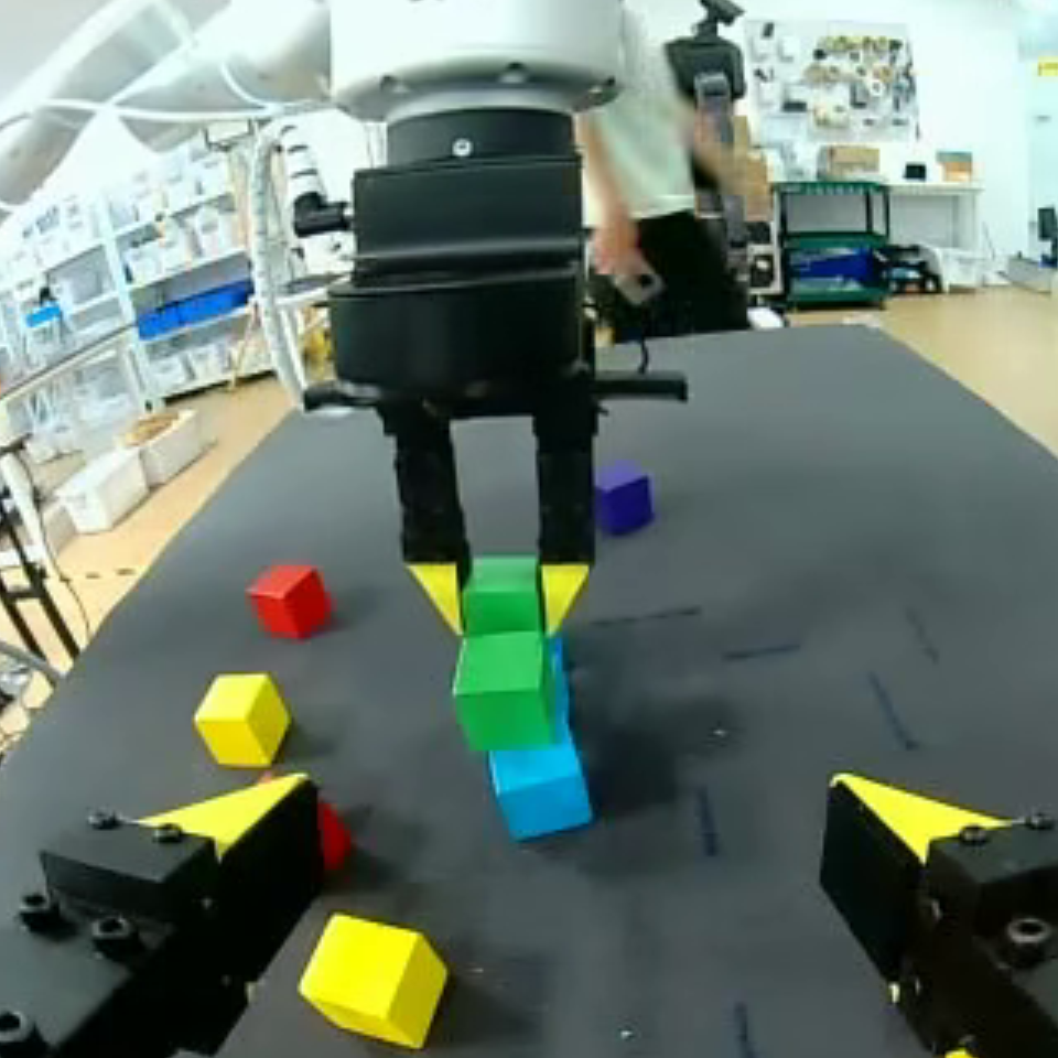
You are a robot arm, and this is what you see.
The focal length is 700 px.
If a radar at the camera scanned the scene, which of the red cube at (292, 606) or the yellow cube at (371, 980) would give the longer echo delay?
[a] the yellow cube
[b] the red cube
Answer: b
If the only one of the red cube at (292, 606) and the green cube at (504, 672) left unmoved is the one nearest the lens, is the red cube at (292, 606) left unmoved?
[a] yes
[b] no
Answer: b
To stretch a string straight from the camera to one object, which needs the shorter string, the purple cube at (623, 484) or the yellow cube at (371, 980)?
[a] the purple cube
[b] the yellow cube
Answer: b
